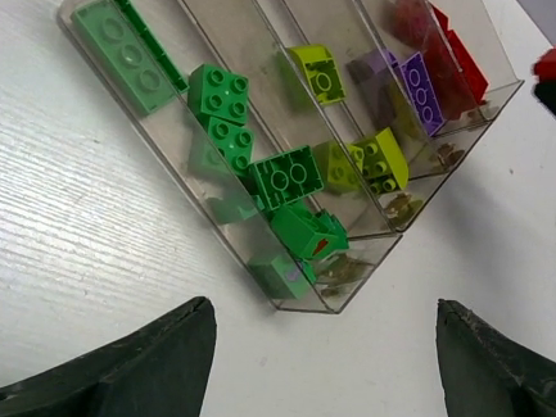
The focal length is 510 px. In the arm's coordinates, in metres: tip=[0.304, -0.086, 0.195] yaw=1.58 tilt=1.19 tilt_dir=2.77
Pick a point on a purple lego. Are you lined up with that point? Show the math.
Purple lego: pixel (416, 76)
Going straight down, the gripper lands at: (111, 319)
Error right in the picture ≈ 0.203 m
Error up in the picture ≈ 0.198 m
Picture right, in the arm's axes = (cos(yaw), sin(yaw)) = (cos(1.58), sin(1.58)) = (-0.009, 1.000)
Picture up, in the arm's axes = (-sin(yaw), cos(yaw)) = (-1.000, -0.009)
Move = error right × picture right + error up × picture up = 0.203 × (-0.009, 1.000) + 0.198 × (-1.000, -0.009) = (-0.200, 0.201) m
Target = tip + move = (0.304, -0.086) + (-0.200, 0.201) = (0.104, 0.115) m
Length of the move = √((-0.200)² + 0.201²) = 0.284 m
Lined up (within 0.02 m)? 0.284 ≥ 0.02, so no
